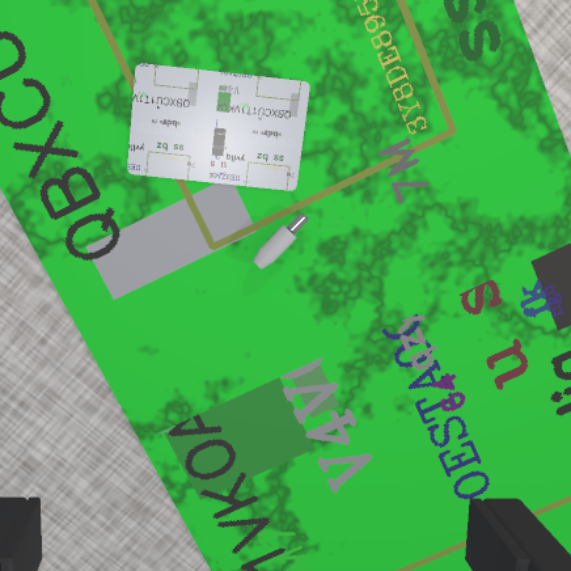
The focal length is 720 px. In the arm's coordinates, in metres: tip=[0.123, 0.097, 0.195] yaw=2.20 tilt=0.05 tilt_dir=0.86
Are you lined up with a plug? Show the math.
Plug: pixel (279, 242)
Spot straight below the gripper: (213, 253)
Error right in the picture ~ 0.033 m
Error up in the picture ~ 0.008 m
Picture right, in the arm's axes = (cos(yaw), sin(yaw)) = (cos(2.20), sin(2.20)) = (-0.589, 0.808)
Picture up, in the arm's axes = (-sin(yaw), cos(yaw)) = (-0.808, -0.589)
Move = error right * picture right + error up * picture up = 0.033 * (-0.589, 0.808) + 0.008 * (-0.808, -0.589) = (-0.026, 0.022) m
New position = tip + move = (0.123, 0.097) + (-0.026, 0.022) = (0.097, 0.119) m
Distance to move = sqrt((-0.026)**2 + 0.022**2) = 0.034 m
Lined up (within 0.02 m)? 0.034 >= 0.02, so no
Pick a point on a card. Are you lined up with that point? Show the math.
Card: pixel (216, 127)
Spot straight below the gripper: (213, 253)
Error right in the picture ~ 0.001 m
Error up in the picture ~ 0.064 m
Picture right, in the arm's axes = (cos(yaw), sin(yaw)) = (cos(2.20), sin(2.20)) = (-0.589, 0.808)
Picture up, in the arm's axes = (-sin(yaw), cos(yaw)) = (-0.808, -0.589)
Move = error right * picture right + error up * picture up = 0.001 * (-0.589, 0.808) + 0.064 * (-0.808, -0.589) = (-0.052, -0.037) m
New position = tip + move = (0.123, 0.097) + (-0.052, -0.037) = (0.071, 0.060) m
Distance to move = sqrt((-0.052)**2 + (-0.037)**2) = 0.064 m
Lined up (within 0.02 m)? 0.064 >= 0.02, so no
